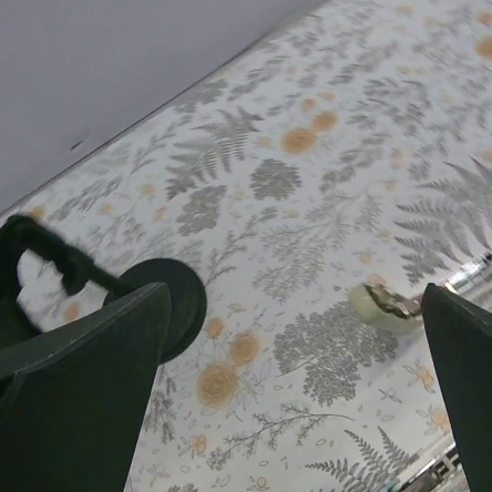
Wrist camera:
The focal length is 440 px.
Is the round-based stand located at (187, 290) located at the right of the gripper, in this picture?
No
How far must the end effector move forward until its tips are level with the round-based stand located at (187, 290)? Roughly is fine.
That'd be 0.16 meters.
